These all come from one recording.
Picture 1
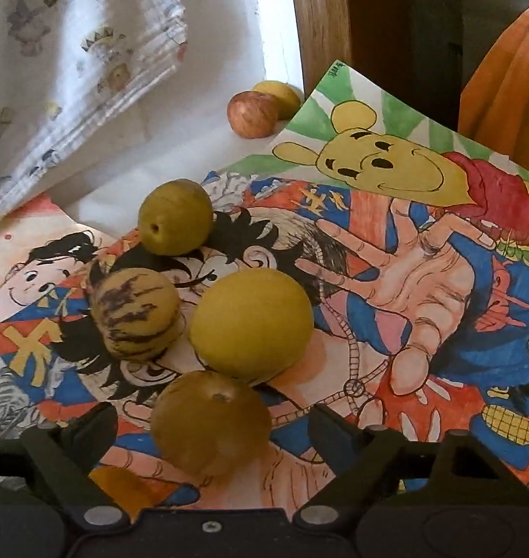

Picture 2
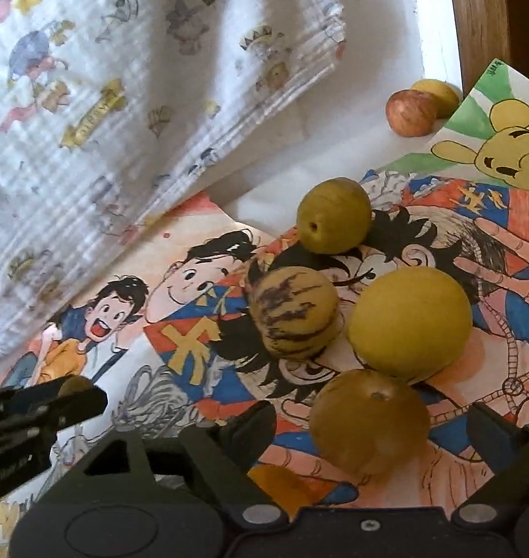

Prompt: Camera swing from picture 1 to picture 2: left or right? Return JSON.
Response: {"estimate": "left"}

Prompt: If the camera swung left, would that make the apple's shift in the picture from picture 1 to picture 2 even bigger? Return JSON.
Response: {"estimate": "yes"}

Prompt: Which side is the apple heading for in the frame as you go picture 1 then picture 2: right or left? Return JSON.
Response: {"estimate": "right"}

